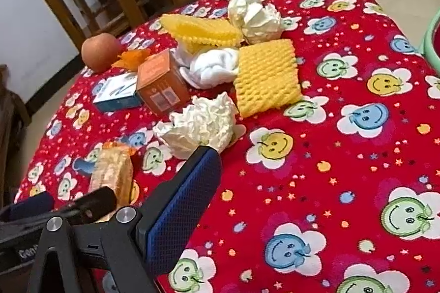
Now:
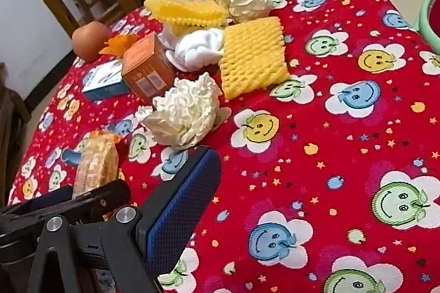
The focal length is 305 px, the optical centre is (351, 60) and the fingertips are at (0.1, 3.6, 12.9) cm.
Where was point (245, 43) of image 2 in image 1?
[259, 64]
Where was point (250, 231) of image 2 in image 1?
[267, 241]
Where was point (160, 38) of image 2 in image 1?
[173, 54]
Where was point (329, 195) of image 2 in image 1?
[341, 208]
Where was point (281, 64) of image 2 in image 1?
[295, 86]
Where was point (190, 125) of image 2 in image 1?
[207, 141]
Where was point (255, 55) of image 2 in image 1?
[269, 76]
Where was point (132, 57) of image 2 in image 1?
[147, 72]
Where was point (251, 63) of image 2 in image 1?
[266, 83]
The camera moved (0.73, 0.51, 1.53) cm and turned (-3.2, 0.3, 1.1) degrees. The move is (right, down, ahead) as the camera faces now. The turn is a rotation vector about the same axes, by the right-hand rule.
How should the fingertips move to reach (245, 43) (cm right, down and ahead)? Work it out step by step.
In image 1: (259, 64)
Lens distortion: too large to triangulate
Depth ≈ 25.5 cm
Right of the camera ≈ -9.2 cm
Down from the camera ≈ -1.5 cm
From the fingertips = (right, down, depth) - fingertips = (-9.2, -1.5, 25.5) - (0.1, 3.6, 12.9) = (-9.3, -5.1, 12.6) cm
If I closed now, would that point be between the fingertips? no
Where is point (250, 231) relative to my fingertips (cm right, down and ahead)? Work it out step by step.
In image 1: (267, 241)
Lens distortion: too large to triangulate
Depth ≈ 14.7 cm
Right of the camera ≈ -5.7 cm
Down from the camera ≈ 9.7 cm
From the fingertips = (right, down, depth) - fingertips = (-5.7, 9.7, 14.7) - (0.1, 3.6, 12.9) = (-5.8, 6.1, 1.8) cm
If I closed now, would that point be between the fingertips? no
